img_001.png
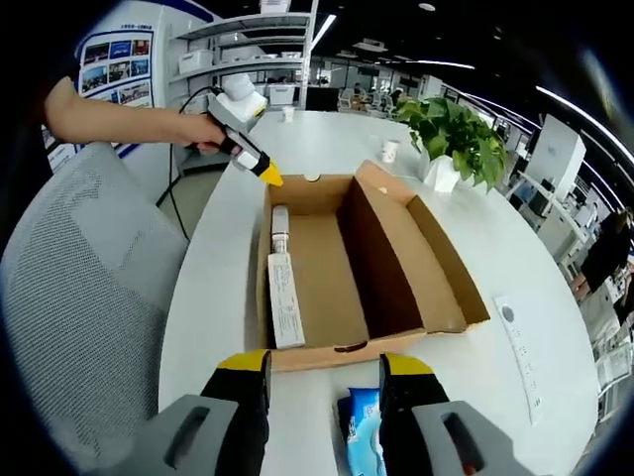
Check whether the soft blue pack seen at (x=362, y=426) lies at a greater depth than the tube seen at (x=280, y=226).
no
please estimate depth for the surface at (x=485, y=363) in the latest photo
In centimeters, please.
about 22.7 centimetres
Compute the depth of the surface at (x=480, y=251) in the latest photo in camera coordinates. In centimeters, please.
about 40.7 centimetres
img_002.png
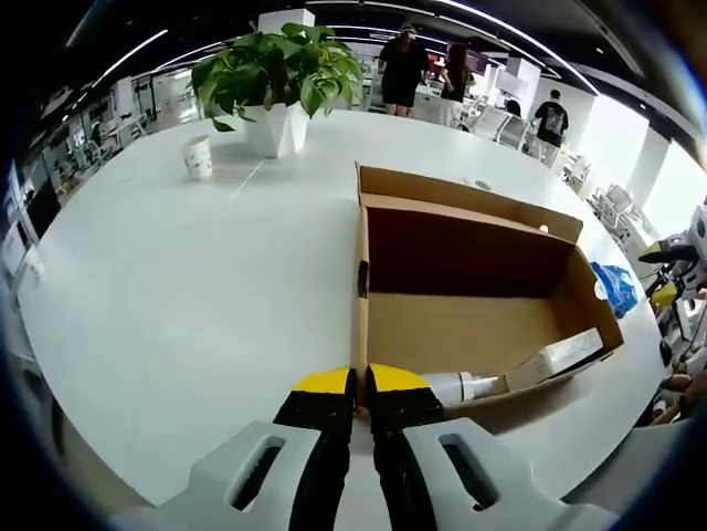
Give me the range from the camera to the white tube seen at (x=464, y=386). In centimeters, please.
about 15.5 centimetres
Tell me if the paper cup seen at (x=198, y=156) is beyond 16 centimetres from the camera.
yes
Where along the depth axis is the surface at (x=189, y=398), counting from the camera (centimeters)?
about 14.2 centimetres
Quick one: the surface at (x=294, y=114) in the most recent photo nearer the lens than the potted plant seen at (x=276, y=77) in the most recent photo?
no
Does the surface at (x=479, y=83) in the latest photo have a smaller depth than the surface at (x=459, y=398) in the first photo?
no
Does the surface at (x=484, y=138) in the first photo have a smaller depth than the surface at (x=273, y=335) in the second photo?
no
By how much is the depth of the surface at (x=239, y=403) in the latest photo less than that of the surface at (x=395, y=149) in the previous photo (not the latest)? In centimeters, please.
48.0 centimetres
